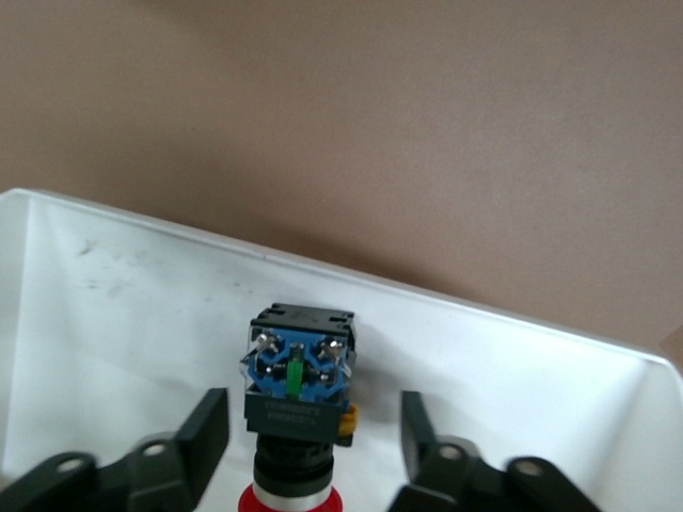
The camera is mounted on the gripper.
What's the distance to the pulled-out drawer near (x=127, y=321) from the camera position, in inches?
7.4 inches.
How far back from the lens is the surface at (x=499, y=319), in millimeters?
166 millimeters.
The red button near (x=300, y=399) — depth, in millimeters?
150 millimeters.
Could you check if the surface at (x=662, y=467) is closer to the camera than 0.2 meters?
Yes.
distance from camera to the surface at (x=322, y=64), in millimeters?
274 millimeters.
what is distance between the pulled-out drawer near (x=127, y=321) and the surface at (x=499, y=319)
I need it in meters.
0.163 meters.
